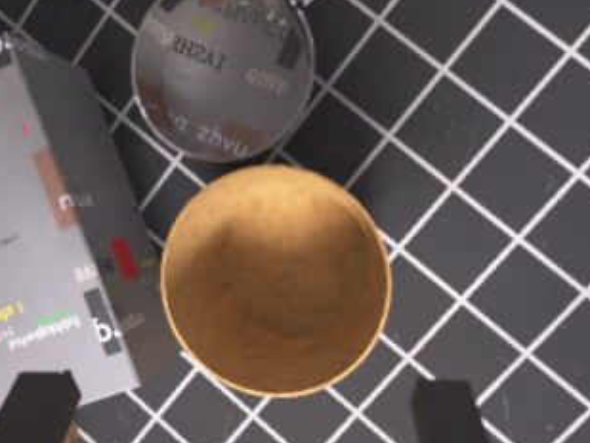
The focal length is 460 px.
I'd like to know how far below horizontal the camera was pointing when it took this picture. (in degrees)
82°
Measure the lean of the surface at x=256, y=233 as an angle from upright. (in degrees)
90°
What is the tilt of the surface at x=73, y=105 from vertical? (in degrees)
0°
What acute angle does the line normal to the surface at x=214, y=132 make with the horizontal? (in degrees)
90°
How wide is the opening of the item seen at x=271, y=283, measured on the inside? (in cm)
7 cm
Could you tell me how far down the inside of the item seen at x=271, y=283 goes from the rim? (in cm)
5 cm
